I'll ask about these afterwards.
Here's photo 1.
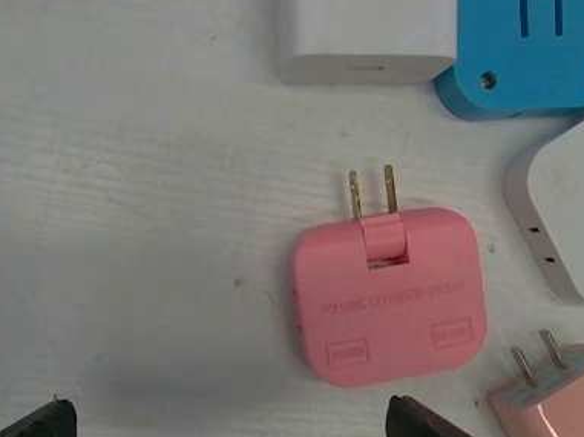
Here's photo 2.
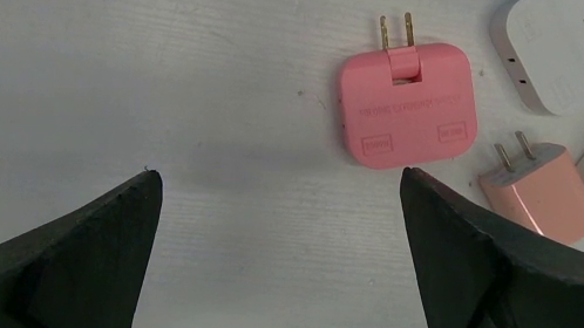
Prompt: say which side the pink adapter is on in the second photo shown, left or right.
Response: right

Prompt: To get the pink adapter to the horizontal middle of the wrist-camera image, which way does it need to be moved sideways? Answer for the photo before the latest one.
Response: left

